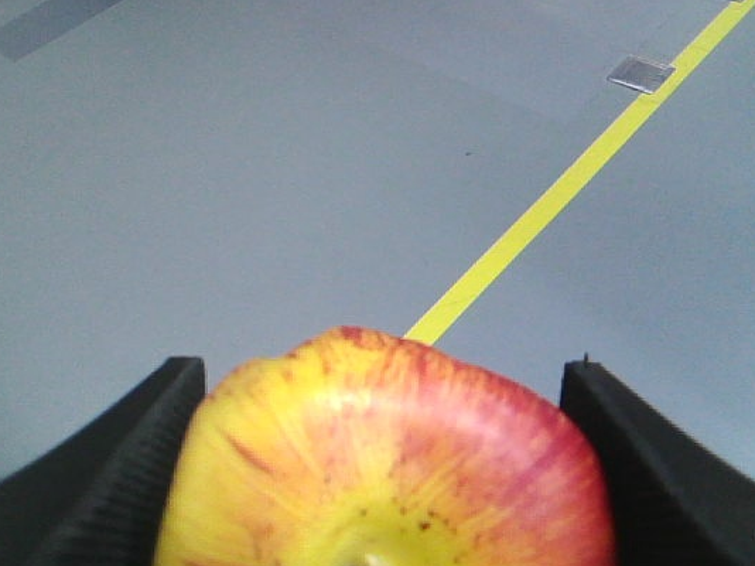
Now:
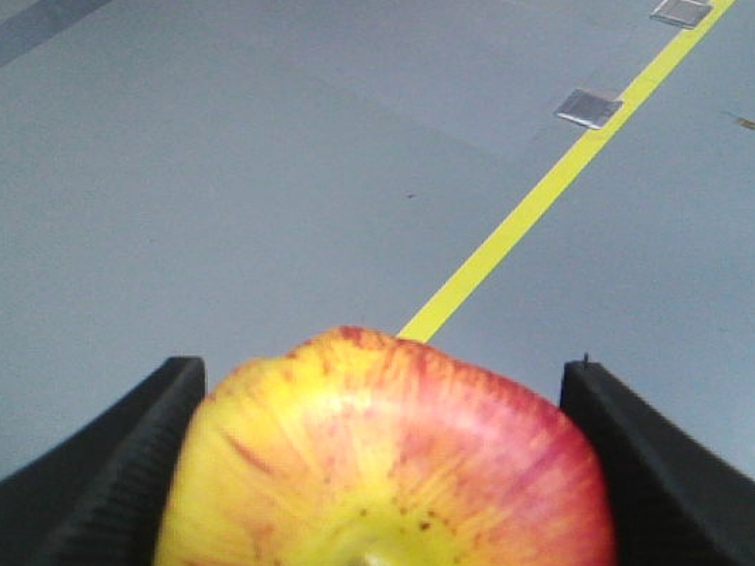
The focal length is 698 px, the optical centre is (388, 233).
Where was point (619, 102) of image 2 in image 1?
[671, 69]
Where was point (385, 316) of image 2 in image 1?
[445, 263]
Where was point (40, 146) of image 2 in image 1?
[103, 106]
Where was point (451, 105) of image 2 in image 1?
[504, 71]
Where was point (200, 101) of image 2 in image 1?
[256, 66]
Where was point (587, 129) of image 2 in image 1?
[640, 93]
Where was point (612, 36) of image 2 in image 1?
[662, 7]
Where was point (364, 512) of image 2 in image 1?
moved
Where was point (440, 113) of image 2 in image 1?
[493, 78]
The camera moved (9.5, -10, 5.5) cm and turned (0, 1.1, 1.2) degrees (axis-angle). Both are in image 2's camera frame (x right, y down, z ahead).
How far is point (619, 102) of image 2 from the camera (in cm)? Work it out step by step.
Match in image 1: (671, 69)
Lens distortion: small
Corrected for the turn = (671, 69) rotated by (0, -1.1, -1.2) degrees = (652, 65)
Shift in y = 65 - 102 = -37 px
Pixels from centre = 65 - 233 = -168 px
Depth = (focal length * move down - pixels from centre * move ahead) / shift = (698 * (-10) - (-168) * 5.5) / (-37) = (-6980 - (-924)) / (-37) = -6056 / (-37) = 163.7 cm
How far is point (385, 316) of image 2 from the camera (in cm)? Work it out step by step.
Match in image 1: (445, 263)
Lens distortion: small
Corrected for the turn = (445, 263) rotated by (0, -1.1, -1.2) degrees = (432, 262)
Shift in y = 262 - 316 = -54 px
Pixels from centre = 262 - 233 = 29 px
Depth = (focal length * move down - pixels from centre * move ahead) / shift = (698 * (-10) - 29 * 5.5) / (-54) = (-6980 - 159.5) / (-54) = -7139.5 / (-54) = 132.2 cm
